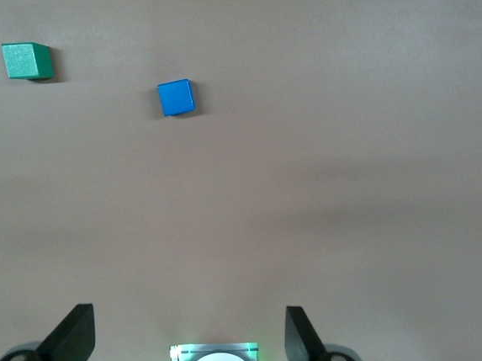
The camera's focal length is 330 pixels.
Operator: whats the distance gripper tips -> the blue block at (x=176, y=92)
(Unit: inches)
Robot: 16.5
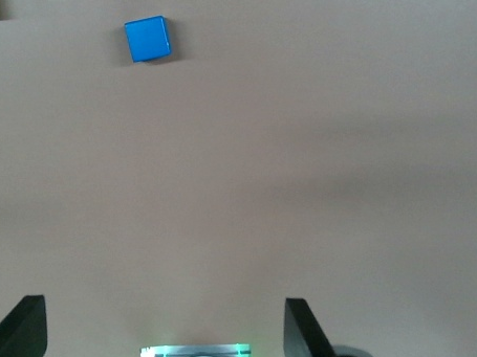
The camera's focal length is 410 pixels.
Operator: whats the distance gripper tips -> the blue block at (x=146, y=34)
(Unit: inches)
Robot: 16.5
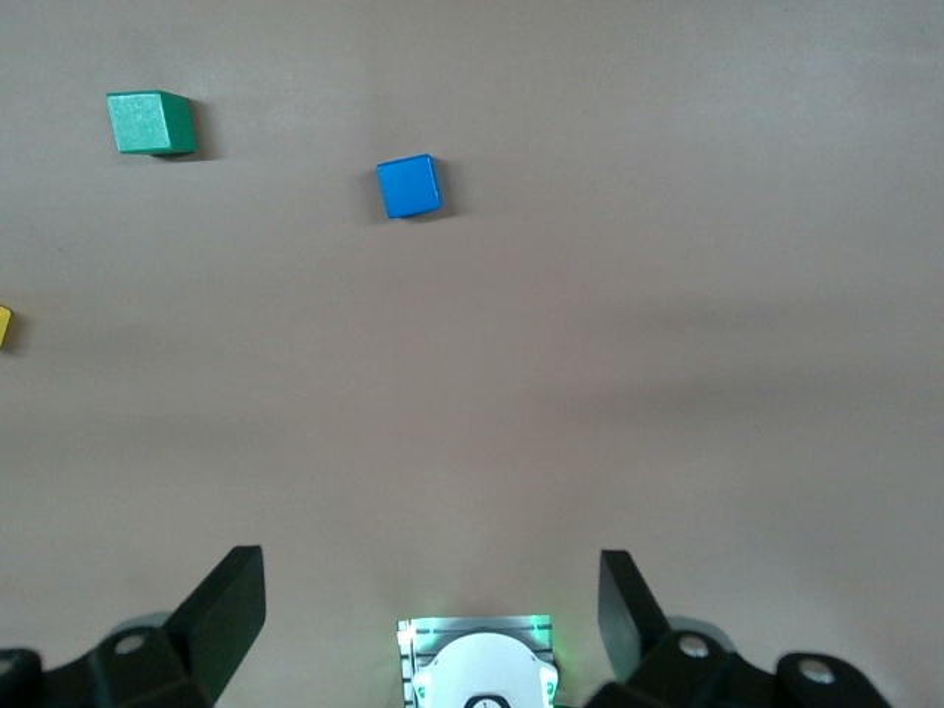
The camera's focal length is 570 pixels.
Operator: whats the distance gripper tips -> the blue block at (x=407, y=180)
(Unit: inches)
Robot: 16.6
